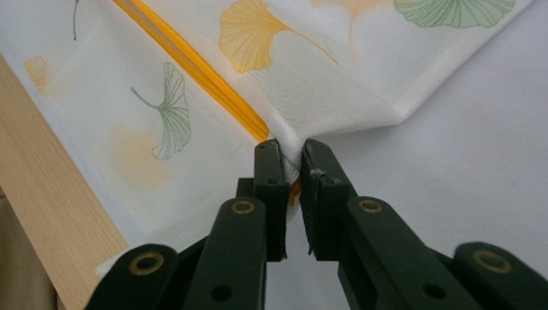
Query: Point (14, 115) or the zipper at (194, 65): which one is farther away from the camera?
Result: Point (14, 115).
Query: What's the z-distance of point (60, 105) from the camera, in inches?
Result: 8 inches.
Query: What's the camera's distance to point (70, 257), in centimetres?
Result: 19 centimetres.
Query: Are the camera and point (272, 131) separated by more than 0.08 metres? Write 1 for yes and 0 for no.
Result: 1
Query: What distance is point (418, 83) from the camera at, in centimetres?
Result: 14 centimetres.
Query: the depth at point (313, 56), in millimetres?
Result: 157 millimetres.
